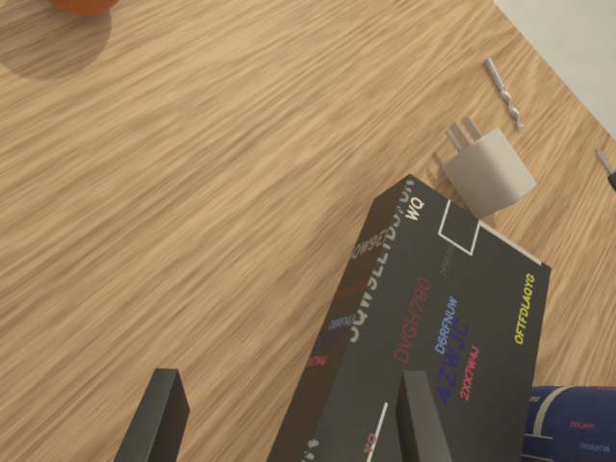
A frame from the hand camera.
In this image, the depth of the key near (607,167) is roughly 366 mm.
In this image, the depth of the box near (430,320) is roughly 208 mm.
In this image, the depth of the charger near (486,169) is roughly 265 mm.
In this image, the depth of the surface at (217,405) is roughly 197 mm.
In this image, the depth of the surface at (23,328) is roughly 178 mm.
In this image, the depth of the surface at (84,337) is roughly 185 mm.
